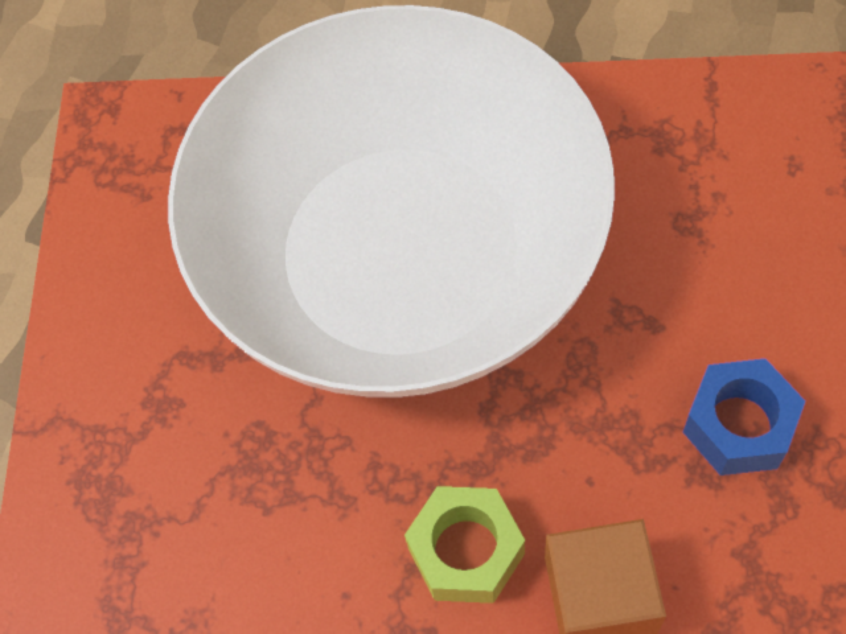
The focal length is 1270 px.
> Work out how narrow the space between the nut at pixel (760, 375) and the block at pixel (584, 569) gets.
1.4 inches.
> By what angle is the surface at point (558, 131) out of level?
58 deg.
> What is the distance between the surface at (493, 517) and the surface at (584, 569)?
1.4 inches.
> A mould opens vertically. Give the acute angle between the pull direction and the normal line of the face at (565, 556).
0 deg.
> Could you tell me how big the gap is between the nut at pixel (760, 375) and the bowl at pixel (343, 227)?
1.9 inches.
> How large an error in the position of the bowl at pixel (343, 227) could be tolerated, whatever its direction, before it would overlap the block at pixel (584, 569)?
2.0 inches.
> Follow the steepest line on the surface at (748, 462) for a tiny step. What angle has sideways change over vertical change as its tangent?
1 deg.
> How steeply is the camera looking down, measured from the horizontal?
64 deg.
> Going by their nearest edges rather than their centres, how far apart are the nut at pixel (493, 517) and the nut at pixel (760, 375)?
2.6 inches.
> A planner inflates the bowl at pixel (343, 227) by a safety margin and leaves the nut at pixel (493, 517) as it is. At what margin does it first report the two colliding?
1.2 inches.
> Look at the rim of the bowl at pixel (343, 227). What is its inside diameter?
5.5 inches.
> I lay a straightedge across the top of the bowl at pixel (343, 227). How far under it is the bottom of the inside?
1.7 inches.
